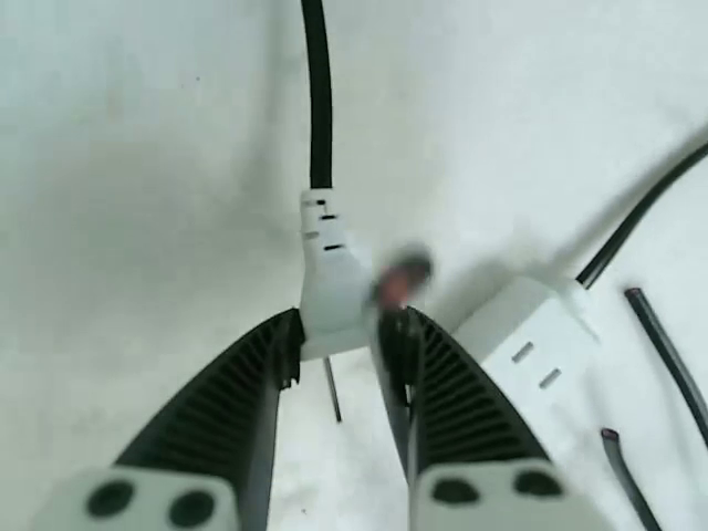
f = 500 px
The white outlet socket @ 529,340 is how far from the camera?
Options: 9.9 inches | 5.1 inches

5.1 inches

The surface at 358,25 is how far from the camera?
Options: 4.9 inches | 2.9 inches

4.9 inches

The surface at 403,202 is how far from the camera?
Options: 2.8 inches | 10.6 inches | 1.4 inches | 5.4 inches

5.4 inches

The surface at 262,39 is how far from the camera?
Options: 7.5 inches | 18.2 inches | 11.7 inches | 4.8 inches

4.8 inches

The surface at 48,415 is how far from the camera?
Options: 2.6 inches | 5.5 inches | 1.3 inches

5.5 inches

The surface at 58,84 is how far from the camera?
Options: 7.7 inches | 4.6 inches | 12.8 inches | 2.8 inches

4.6 inches

